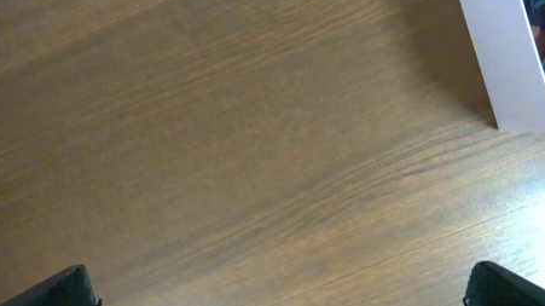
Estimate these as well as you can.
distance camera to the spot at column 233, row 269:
41.1 centimeters
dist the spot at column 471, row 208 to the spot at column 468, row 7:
19.9 centimeters
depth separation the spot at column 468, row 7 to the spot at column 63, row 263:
5.5 centimeters
